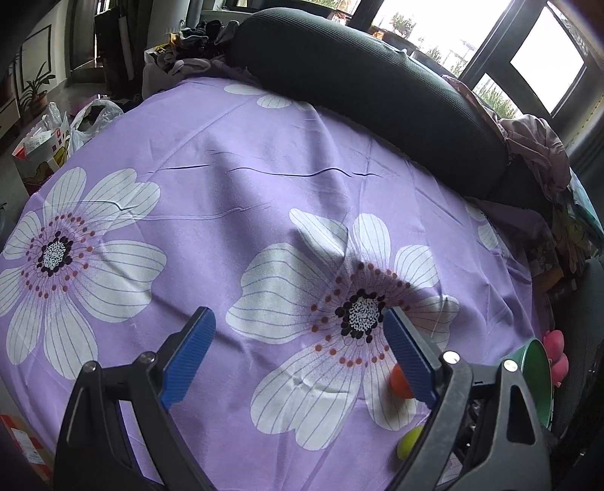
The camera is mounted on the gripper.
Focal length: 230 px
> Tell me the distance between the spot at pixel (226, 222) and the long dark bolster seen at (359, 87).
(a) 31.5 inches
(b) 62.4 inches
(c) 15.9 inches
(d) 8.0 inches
c
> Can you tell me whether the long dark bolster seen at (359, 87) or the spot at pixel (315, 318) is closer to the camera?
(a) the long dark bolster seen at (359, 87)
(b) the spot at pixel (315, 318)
b
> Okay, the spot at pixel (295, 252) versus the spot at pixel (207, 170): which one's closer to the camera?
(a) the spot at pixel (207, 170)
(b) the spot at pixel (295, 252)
b
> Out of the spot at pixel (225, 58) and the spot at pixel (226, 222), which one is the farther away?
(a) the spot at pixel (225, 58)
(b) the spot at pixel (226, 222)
a
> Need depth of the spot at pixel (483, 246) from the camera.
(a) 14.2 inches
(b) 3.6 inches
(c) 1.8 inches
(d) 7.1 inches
a
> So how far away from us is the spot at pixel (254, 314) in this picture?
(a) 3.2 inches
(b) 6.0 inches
b
